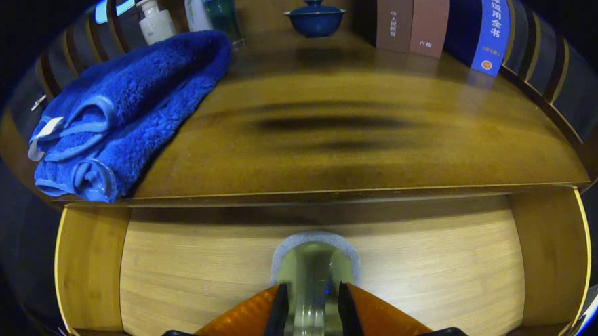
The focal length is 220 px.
(1) Using depth, how far is the dark wooden table at (349, 144) from pixel (270, 78)?
A. 47 mm
B. 99 mm
Solution: B
(2) does pixel (132, 130) exceed 200 mm in distance from the camera
A. No
B. Yes
Solution: A
(3) Compute the depth of the dark wooden table at (349, 144) in camera coordinates.
A. 100 mm
B. 36 mm
C. 60 mm
Solution: A
